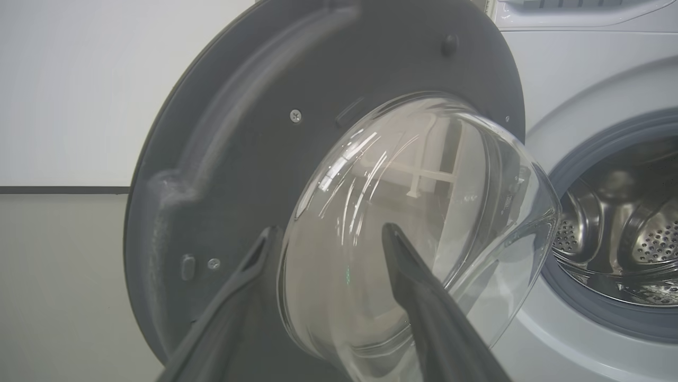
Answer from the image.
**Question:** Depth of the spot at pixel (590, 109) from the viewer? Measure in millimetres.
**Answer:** 343 mm or so.

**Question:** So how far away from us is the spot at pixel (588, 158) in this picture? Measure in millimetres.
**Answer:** The camera is 359 mm from the spot at pixel (588, 158).

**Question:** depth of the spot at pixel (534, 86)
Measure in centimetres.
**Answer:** Around 36 cm.

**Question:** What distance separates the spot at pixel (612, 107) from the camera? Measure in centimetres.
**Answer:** I'd say 33 cm.

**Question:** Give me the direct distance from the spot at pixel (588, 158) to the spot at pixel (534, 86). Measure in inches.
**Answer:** roughly 5 in

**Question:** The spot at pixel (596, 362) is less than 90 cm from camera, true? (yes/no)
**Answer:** Yes

